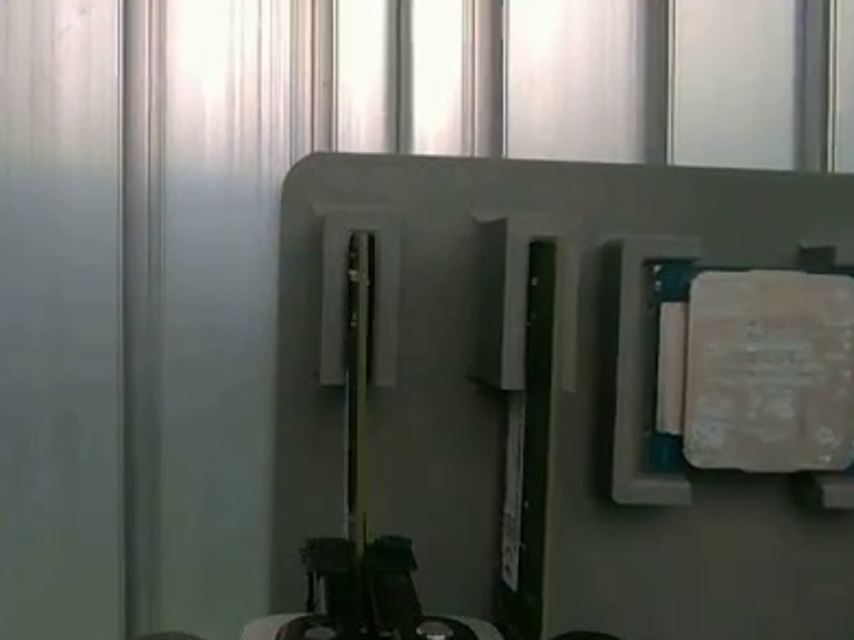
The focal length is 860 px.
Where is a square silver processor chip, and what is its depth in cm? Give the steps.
Position in the image: (781, 340)
Edge pixels: (778, 271), (778, 471)
Span in the image = 471 - 271 = 200 px
Actual span ≈ 4.3 cm
Depth = focal length × actual span / span in the image = 860 × 4.3 / 200 = 18.5 cm
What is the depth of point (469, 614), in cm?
19.4
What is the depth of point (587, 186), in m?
0.195
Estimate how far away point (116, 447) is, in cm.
19.9
